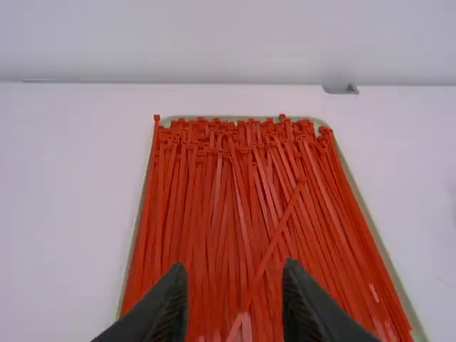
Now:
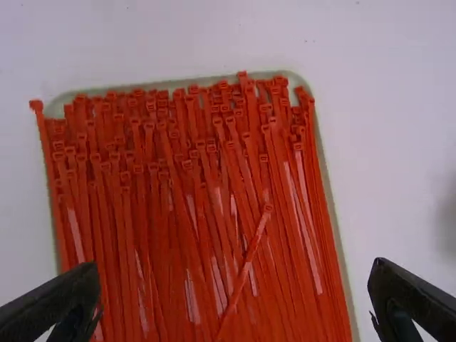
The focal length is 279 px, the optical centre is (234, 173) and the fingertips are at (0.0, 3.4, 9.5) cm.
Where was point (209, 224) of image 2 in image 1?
[257, 185]
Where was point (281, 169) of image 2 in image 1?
[311, 161]
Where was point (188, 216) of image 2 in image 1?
[242, 179]
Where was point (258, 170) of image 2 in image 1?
[294, 160]
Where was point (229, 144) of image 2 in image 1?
[273, 142]
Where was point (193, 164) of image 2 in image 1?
[248, 152]
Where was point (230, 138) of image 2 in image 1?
[274, 140]
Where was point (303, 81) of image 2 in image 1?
[323, 122]
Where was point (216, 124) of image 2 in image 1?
[265, 136]
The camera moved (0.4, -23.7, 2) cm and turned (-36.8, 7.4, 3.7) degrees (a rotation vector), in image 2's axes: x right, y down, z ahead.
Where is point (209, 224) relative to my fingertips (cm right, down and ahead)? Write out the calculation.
Match in image 1: (257, 185)
Lens distortion: small
Without the rotation = (257, 185) rotated by (36.8, -7.4, -3.7) degrees = (215, -18)
Disparity in y = -18 - 224 = -242 px
Pixels from centre = -18 - 173 = -191 px
Depth = (focal length · move down - pixels from centre · move ahead) / disparity = (279 · (-23.7) - (-191) · 2) / (-242) = (-6612.3 - (-382)) / (-242) = -6230.3 / (-242) = 25.7 cm
Right of the camera = (x - centre x) · depth / focal length = (209 - 234) · 25.7 / 279 = -2.3 cm
Down from the camera = (y - centre y) · depth / focal length = (224 - 173) · 25.7 / 279 = 4.7 cm
From the fingertips = (right, down, depth) - fingertips = (-2.3, 4.7, 25.7) - (0.0, 3.4, 9.5) = (-2.3, 1.3, 16.2) cm
If I closed now, would that point be between the fingertips? no
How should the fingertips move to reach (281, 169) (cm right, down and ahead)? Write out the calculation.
Match in image 1: (311, 161)
Lens distortion: small
Without the rotation = (311, 161) rotated by (36.8, -7.4, -3.7) degrees = (280, -57)
Disparity in y = -57 - 169 = -226 px
Pixels from centre = -57 - 173 = -230 px
Depth = (focal length · move down - pixels from centre · move ahead) / disparity = (279 · (-23.7) - (-230) · 2) / (-226) = (-6612.3 - (-460)) / (-226) = -6152.3 / (-226) = 27.2 cm
Right of the camera = (x - centre x) · depth / focal length = (281 - 234) · 27.2 / 279 = 4.6 cm
Down from the camera = (y - centre y) · depth / focal length = (169 - 173) · 27.2 / 279 = -0.4 cm
From the fingertips = (right, down, depth) - fingertips = (4.6, -0.4, 27.2) - (0.0, 3.4, 9.5) = (4.6, -3.8, 17.7) cm
If I closed now, would that point be between the fingertips? no
